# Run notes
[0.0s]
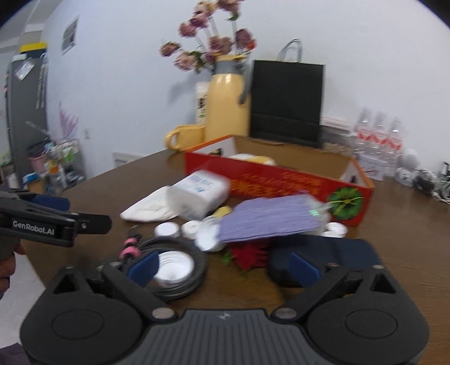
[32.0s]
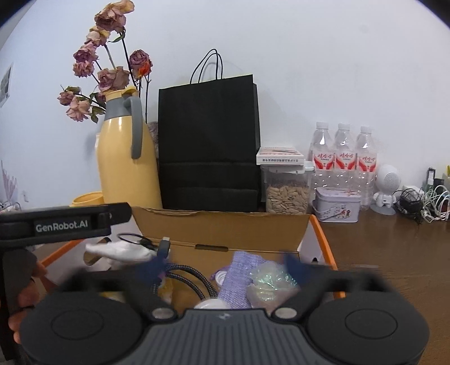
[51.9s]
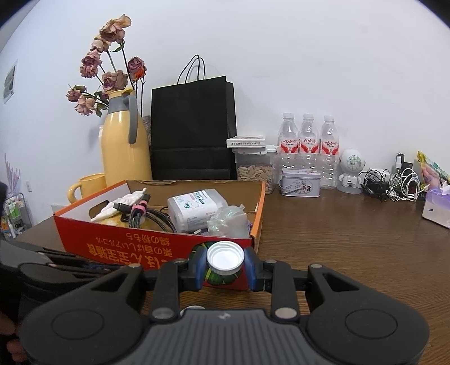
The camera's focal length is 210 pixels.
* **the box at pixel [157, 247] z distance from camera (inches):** 8.7
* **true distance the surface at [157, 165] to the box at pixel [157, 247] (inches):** 18.1
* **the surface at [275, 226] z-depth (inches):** 14.6
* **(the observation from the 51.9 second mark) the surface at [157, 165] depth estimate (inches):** 24.6
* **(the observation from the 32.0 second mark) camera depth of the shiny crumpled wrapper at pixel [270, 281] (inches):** 7.3
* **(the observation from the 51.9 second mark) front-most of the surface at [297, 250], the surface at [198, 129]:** surface at [297, 250]
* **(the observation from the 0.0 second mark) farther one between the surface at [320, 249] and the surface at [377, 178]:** surface at [377, 178]
